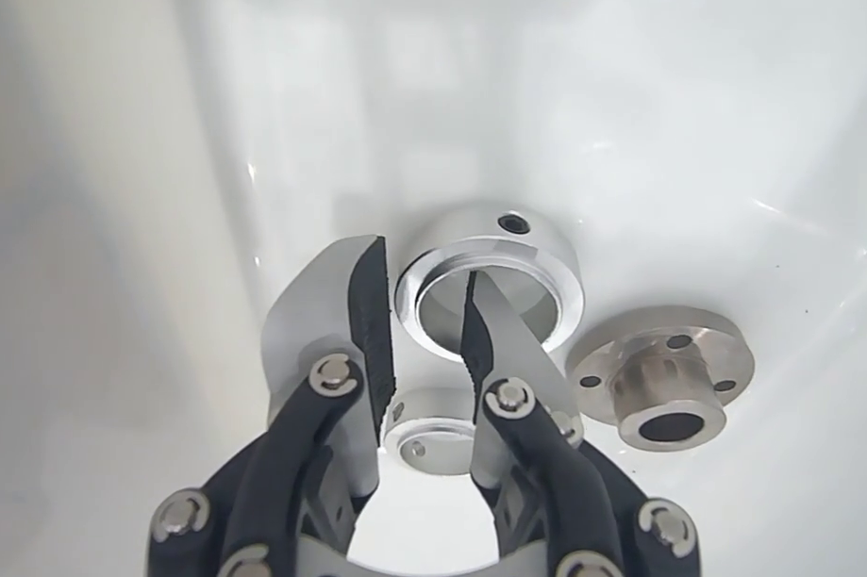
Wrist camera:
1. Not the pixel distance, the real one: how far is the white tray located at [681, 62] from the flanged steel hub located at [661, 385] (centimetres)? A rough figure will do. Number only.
8
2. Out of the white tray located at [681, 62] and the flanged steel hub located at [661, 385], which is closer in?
white tray
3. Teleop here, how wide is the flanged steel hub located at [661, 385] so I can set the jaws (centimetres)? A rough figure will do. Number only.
4
